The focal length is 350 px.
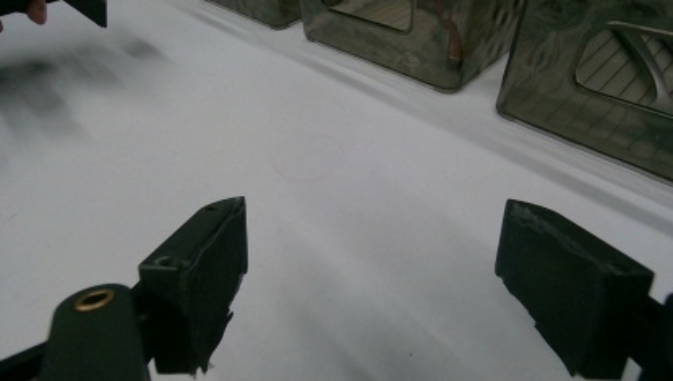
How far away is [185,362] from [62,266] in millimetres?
142

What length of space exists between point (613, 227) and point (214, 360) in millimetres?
173

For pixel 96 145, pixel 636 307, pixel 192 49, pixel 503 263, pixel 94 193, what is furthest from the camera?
pixel 192 49

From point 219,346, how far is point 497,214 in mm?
130

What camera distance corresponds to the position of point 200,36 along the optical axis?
33.2cm

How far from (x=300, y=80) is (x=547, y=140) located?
0.166m

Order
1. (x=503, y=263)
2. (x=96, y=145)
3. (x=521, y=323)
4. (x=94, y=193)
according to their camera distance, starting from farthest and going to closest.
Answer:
(x=96, y=145)
(x=94, y=193)
(x=521, y=323)
(x=503, y=263)

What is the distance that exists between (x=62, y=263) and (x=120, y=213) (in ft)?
0.111

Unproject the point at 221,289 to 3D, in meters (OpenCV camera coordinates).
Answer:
(-0.025, 0.022, 0.078)

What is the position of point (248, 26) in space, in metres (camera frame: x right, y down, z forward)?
(-0.083, -0.156, 0.334)

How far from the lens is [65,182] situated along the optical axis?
0.678ft

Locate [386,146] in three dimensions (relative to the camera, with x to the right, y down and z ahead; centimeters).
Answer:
(2.9, -2.5, 20.1)

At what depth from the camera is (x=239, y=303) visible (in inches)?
5.65

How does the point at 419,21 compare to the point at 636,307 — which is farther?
the point at 419,21

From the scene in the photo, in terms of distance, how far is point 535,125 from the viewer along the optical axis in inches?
7.71

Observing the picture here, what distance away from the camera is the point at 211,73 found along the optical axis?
0.915 ft

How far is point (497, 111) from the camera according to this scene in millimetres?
212

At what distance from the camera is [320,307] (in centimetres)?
13.9

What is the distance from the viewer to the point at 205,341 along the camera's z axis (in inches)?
2.73

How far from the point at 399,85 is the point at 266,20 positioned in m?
0.163

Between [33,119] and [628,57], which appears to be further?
[33,119]

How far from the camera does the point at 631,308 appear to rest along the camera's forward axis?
6.3 centimetres

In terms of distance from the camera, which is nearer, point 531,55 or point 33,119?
point 531,55
